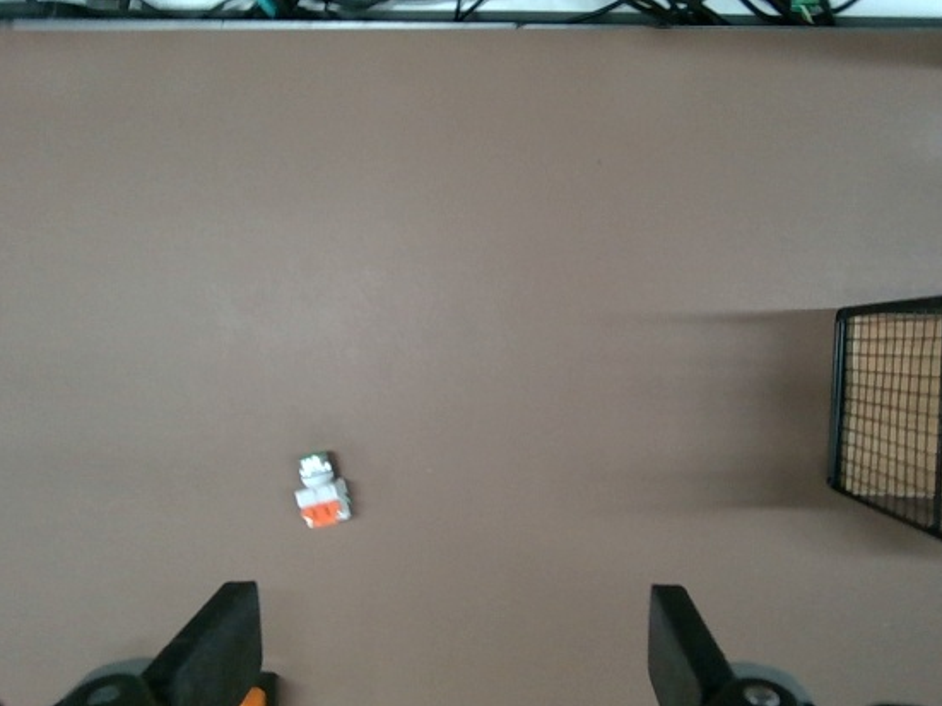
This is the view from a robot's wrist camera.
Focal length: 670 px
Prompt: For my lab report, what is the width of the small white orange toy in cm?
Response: ~4.5 centimetres

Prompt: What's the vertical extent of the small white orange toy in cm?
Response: ~2.8 centimetres

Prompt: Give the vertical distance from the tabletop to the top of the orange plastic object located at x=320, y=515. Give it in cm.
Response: ~2.7 centimetres

